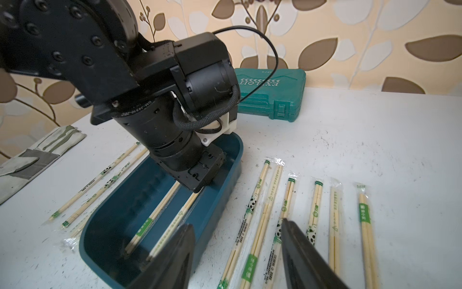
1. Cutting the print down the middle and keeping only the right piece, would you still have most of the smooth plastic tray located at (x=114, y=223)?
no
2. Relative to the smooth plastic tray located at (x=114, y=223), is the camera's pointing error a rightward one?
yes
